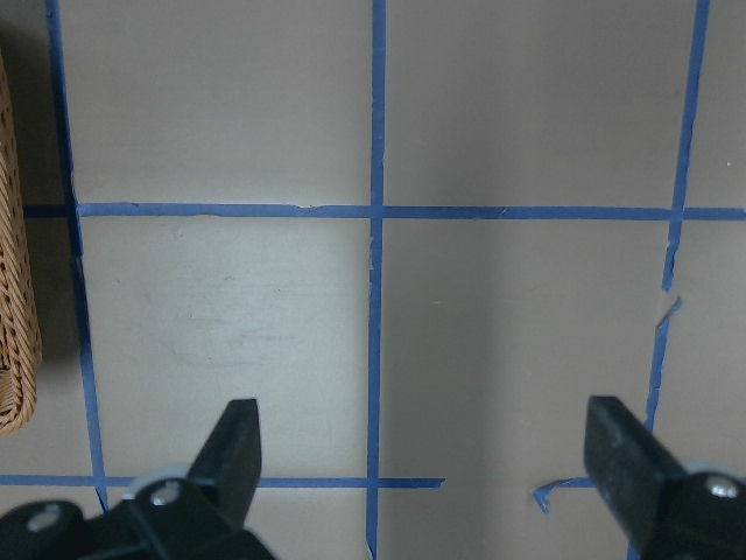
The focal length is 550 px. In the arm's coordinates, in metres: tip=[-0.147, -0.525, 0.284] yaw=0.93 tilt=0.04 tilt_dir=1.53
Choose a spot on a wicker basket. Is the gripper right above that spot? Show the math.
Wicker basket: at (19, 326)
Where the gripper would land: (393, 261)
Error right in the image ~ -0.263 m
Error up in the image ~ -0.030 m
Image right, in the arm's axes = (cos(yaw), sin(yaw)) = (cos(0.93), sin(0.93)) = (0.598, 0.802)
Image up, in the arm's axes = (-sin(yaw), cos(yaw)) = (-0.802, 0.598)
Move = error right * image right + error up * image up = -0.263 * (0.598, 0.802) + (-0.030) * (-0.802, 0.598) = (-0.133, -0.229) m
Target = tip + move = (-0.147, -0.525) + (-0.133, -0.229) = (-0.280, -0.754) m
Length of the move = sqrt((-0.133)**2 + (-0.229)**2) = 0.265 m
Lined up (within 0.02 m)? 0.265 >= 0.02, so no
